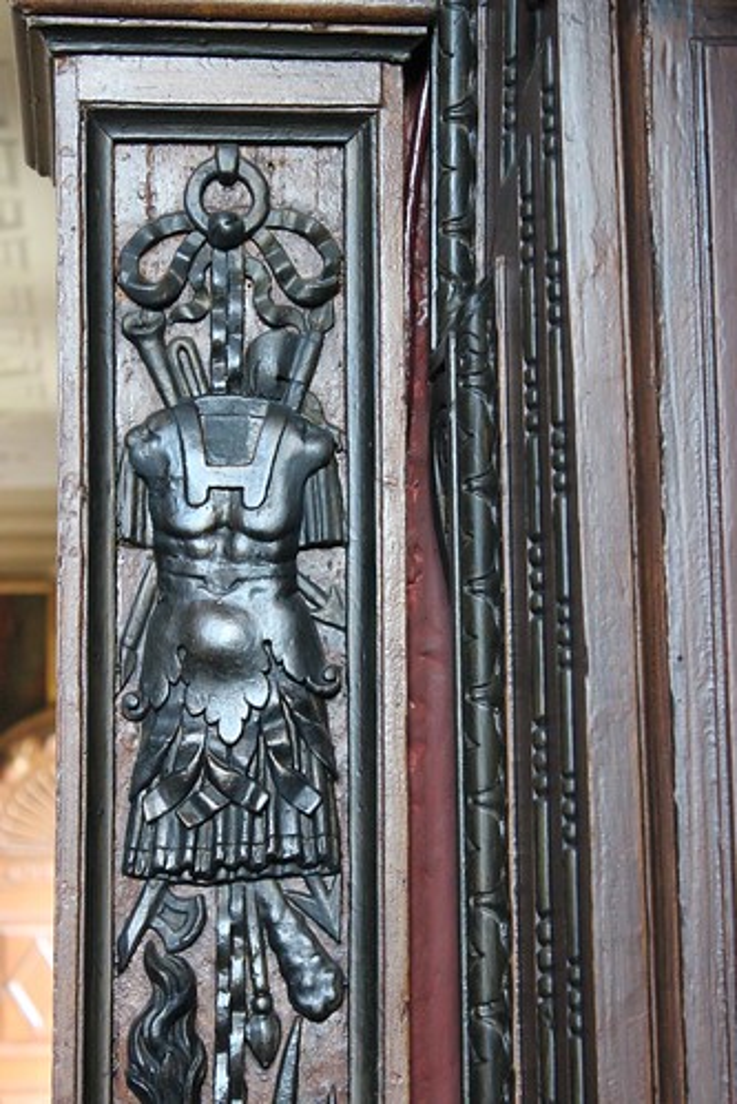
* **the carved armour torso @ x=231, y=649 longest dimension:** 1 ft
